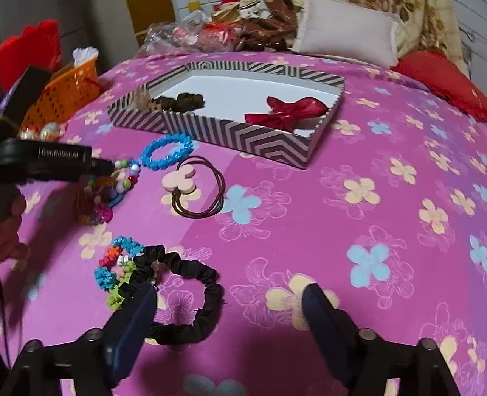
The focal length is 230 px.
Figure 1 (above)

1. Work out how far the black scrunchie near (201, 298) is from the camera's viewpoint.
14.1 cm
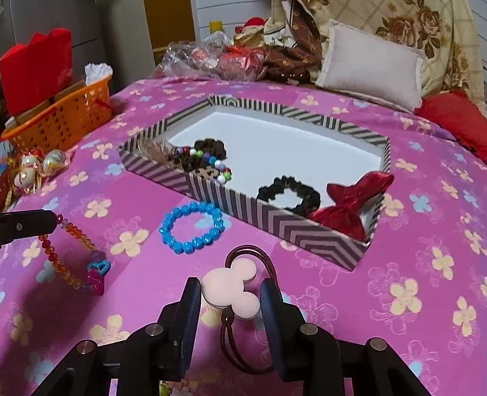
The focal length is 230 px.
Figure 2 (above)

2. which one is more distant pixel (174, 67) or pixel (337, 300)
pixel (174, 67)
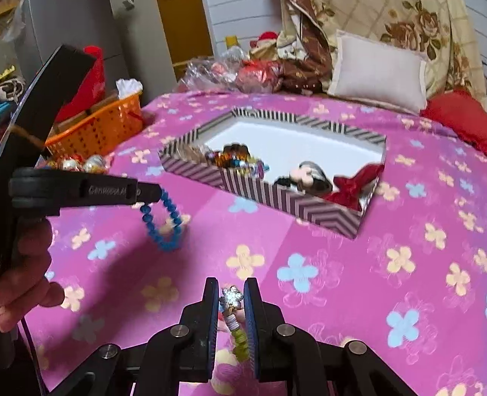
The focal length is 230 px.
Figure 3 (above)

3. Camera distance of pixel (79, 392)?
3.4 cm
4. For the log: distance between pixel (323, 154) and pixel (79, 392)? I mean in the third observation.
40.2 cm
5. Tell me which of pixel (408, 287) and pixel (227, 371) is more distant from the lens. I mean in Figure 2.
pixel (408, 287)
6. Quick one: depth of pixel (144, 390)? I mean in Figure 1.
9.6 cm
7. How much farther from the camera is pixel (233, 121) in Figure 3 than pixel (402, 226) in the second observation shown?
29.7 cm
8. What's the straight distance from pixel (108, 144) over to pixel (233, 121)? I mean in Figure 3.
34.1 cm
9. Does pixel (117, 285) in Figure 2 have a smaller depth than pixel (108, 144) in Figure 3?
yes
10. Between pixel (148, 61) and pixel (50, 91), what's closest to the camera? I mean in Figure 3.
pixel (50, 91)
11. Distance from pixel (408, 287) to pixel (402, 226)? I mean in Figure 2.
7.7 cm
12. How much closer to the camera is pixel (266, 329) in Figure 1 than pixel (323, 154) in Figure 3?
24.9 cm
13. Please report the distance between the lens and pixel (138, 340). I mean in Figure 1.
7.1 cm
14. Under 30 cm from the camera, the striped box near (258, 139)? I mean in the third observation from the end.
yes
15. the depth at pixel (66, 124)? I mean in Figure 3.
42.2 cm
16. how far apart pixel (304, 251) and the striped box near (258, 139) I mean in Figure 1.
11.6 cm
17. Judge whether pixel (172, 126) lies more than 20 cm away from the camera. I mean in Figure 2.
yes
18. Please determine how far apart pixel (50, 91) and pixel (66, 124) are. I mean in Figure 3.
48.0 cm
